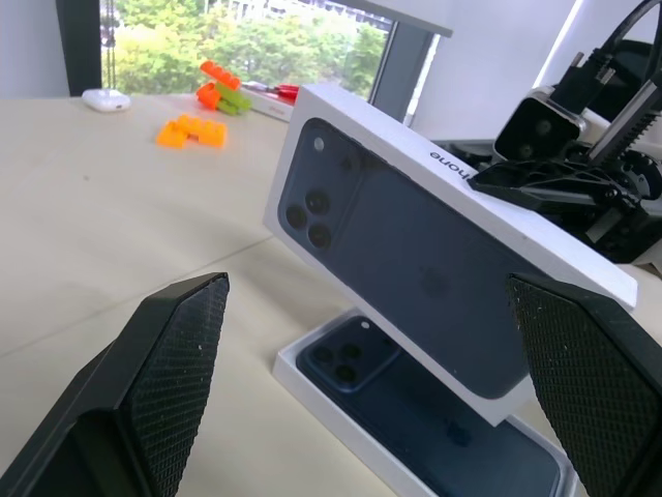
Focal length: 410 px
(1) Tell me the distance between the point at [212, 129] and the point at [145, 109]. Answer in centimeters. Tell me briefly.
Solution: Roughly 11.9 cm.
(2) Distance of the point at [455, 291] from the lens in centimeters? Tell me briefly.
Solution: Close to 19.2 cm.
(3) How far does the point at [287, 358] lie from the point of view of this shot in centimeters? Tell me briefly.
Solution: Close to 25.1 cm.
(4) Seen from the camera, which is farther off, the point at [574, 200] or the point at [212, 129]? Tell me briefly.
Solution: The point at [212, 129] is deeper.
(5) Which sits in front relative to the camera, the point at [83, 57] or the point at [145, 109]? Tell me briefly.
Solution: the point at [145, 109]
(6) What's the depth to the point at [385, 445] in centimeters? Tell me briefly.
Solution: Roughly 21.7 cm.
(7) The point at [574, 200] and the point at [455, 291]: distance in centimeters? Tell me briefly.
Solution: Around 6.6 cm.
